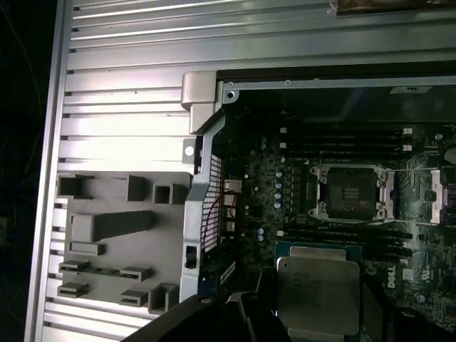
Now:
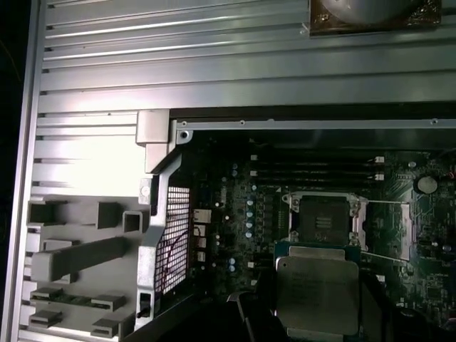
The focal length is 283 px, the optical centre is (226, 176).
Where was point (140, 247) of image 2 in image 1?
[187, 202]
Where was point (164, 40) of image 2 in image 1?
[192, 20]
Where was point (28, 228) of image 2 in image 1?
[54, 203]
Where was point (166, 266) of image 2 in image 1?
[206, 227]
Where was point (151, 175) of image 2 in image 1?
[195, 136]
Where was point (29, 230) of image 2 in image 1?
[56, 205]
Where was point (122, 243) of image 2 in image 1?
[150, 216]
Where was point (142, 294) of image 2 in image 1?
[188, 247]
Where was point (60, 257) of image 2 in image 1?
[99, 220]
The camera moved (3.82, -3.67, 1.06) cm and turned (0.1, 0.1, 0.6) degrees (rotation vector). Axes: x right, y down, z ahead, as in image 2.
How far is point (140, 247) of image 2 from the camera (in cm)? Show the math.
Match in image 1: (187, 202)
Lens distortion: small
Corrected for the turn = (187, 202) rotated by (-0.1, -0.1, -0.6) degrees = (187, 203)
Parallax in x = 187 - 140 = 47 px
Pixels from centre = 187 - 226 = -39 px
Depth = (focal length × move right - pixels from centre × move ahead) / parallax = (283 × 3.82 - (-39) × 1.06) / 47 = (1081.06 - (-41.34)) / 47 = 1122.4 / 47 = 23.9 cm
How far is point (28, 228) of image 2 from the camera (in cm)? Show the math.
Match in image 1: (54, 203)
Lens distortion: small
Corrected for the turn = (54, 203) rotated by (-0.1, -0.1, -0.6) degrees = (54, 205)
Parallax in x = 54 - 28 = 26 px
Pixels from centre = 54 - 226 = -172 px
Depth = (focal length × move right - pixels from centre × move ahead) / parallax = (283 × 3.82 - (-172) × 1.06) / 26 = (1081.06 - (-182.32)) / 26 = 1263.38 / 26 = 48.6 cm
